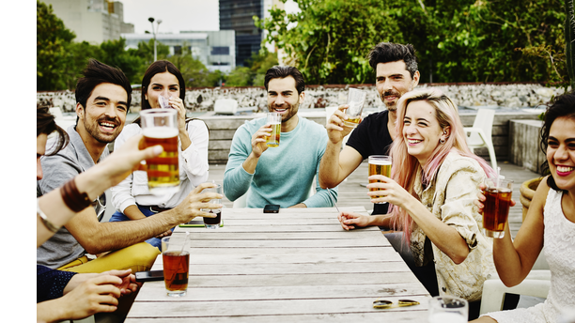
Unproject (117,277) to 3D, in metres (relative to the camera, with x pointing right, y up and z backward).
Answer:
(-0.54, -0.37, -1.56)

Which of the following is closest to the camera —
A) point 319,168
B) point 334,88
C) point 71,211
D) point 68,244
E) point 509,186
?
point 71,211

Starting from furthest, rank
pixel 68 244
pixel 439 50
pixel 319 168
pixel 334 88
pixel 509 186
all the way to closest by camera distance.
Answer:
pixel 439 50 → pixel 334 88 → pixel 319 168 → pixel 68 244 → pixel 509 186

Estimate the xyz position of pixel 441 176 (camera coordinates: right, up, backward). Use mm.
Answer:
(643, -65, -1996)

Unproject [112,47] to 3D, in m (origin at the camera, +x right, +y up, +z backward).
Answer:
(-17.14, 11.17, -48.39)

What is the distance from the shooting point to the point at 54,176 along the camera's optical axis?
2.09 m

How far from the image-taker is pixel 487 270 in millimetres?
1938

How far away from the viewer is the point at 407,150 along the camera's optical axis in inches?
90.4

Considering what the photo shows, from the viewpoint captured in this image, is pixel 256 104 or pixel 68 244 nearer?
pixel 68 244

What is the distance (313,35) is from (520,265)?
39.4 feet

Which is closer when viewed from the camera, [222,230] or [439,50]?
[222,230]

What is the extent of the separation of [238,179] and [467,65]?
41.4ft

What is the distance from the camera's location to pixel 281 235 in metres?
2.11

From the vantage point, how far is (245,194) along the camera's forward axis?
129 inches

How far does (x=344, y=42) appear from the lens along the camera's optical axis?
13.3 meters

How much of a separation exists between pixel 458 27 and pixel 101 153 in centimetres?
1296

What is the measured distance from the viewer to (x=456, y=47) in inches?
544

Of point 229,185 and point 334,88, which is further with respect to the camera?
point 334,88

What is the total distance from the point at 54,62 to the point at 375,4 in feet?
78.5

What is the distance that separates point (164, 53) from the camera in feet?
159

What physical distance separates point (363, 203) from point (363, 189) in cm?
72

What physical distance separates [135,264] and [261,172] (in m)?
1.16

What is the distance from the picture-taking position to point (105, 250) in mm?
2017
